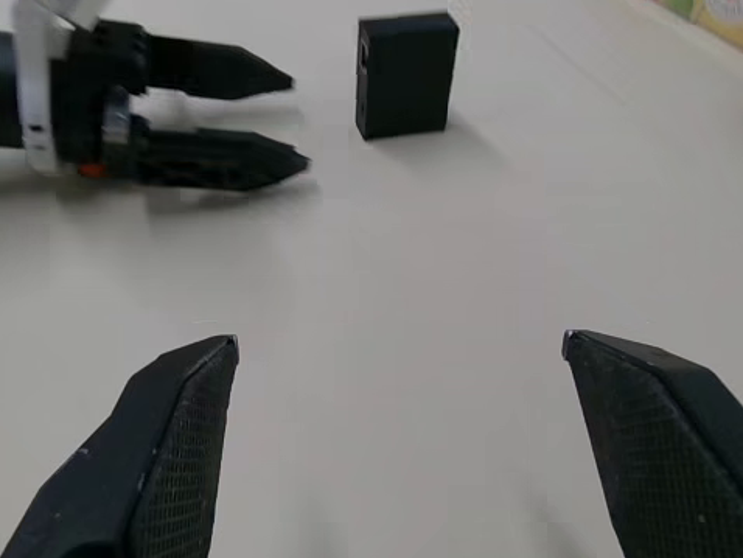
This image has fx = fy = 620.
The width across the box near (x=406, y=73) works out to 4.7 cm.
